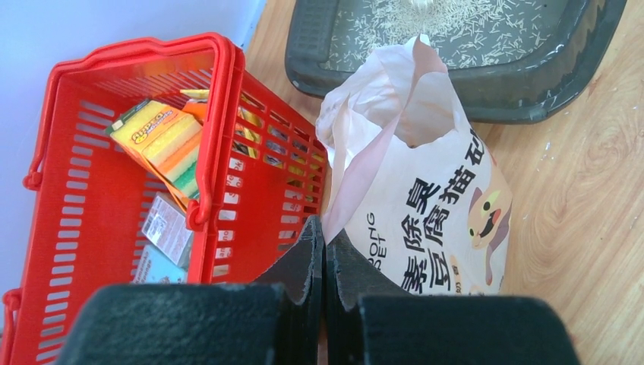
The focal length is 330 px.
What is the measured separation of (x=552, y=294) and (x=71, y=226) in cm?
58.2

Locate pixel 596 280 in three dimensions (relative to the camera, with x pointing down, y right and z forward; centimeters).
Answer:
(9.2, 26.2, 31.7)

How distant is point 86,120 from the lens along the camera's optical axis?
437 mm

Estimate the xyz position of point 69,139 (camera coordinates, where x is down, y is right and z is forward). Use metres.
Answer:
(-0.060, -0.336, 0.423)

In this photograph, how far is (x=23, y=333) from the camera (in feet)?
1.314

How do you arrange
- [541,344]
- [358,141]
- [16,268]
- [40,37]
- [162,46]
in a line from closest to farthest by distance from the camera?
1. [541,344]
2. [358,141]
3. [162,46]
4. [40,37]
5. [16,268]

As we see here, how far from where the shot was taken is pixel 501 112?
1.013ft

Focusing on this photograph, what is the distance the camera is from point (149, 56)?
317 mm

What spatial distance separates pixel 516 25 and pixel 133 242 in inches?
23.30

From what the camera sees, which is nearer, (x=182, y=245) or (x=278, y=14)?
(x=182, y=245)

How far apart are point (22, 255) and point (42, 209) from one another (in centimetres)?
13.5

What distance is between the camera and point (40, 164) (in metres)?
0.407

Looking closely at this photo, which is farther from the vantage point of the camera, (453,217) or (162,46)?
(162,46)

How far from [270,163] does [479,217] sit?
0.211 m

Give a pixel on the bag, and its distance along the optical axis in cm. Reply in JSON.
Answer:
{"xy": [440, 220], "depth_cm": 22.8}

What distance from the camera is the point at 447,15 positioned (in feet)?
1.343

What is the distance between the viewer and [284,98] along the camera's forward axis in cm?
53.1

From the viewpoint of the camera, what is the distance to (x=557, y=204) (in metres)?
0.339
